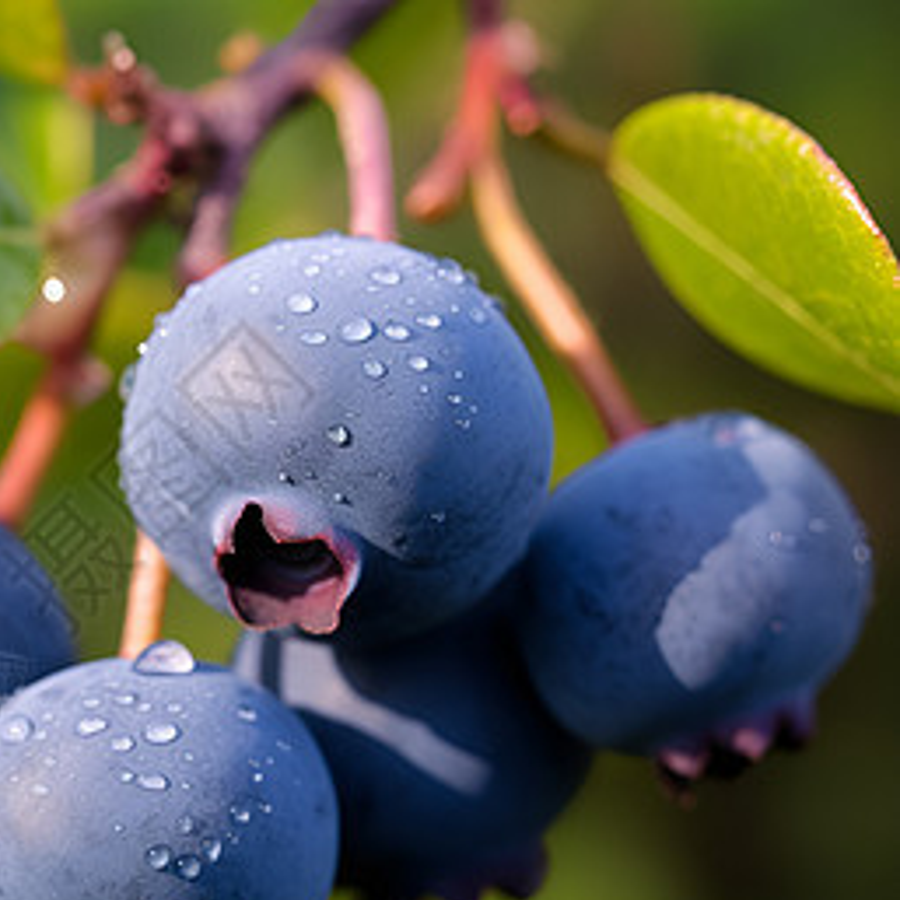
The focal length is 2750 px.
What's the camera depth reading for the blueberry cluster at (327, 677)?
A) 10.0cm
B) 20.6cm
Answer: A) 10.0cm
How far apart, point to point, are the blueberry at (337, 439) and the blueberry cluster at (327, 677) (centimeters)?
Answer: 1.4cm
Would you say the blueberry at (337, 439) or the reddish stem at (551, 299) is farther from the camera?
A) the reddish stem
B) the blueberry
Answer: A) the reddish stem
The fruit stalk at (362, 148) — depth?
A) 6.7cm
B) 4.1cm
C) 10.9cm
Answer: C) 10.9cm
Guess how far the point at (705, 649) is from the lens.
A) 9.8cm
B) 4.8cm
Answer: A) 9.8cm
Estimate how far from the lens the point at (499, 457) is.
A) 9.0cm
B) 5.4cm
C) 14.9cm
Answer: A) 9.0cm
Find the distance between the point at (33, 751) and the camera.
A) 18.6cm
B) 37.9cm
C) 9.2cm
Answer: C) 9.2cm
